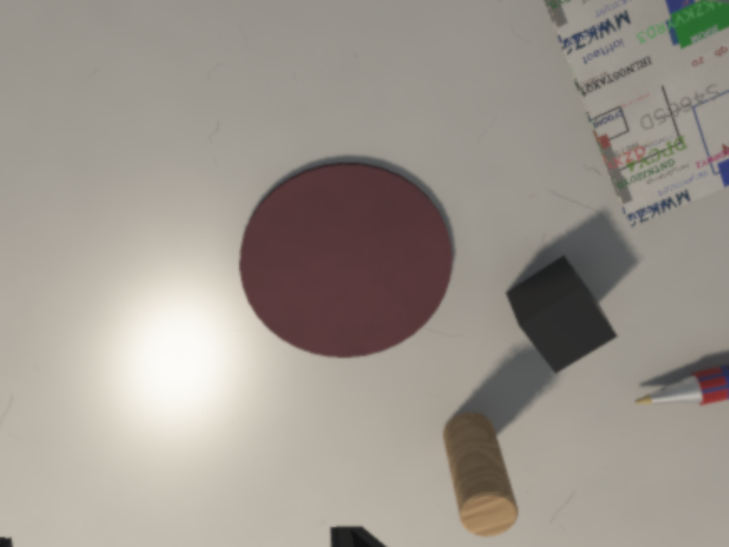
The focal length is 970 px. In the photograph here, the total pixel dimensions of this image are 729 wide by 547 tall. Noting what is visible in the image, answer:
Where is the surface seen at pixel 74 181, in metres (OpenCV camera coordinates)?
(-0.127, -0.040, 0.419)

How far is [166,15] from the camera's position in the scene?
0.391 meters

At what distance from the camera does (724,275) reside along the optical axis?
18.00 inches

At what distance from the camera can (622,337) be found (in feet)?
1.539

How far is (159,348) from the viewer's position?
0.458 meters

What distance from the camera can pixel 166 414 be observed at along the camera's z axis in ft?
1.559

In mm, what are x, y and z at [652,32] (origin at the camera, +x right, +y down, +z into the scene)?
(114, -95, 396)

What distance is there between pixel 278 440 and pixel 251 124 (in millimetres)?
165

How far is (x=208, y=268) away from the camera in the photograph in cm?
44.1

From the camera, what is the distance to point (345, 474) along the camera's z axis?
49.7 cm

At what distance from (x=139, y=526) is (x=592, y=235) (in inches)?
10.90

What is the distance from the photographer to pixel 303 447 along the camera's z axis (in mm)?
488

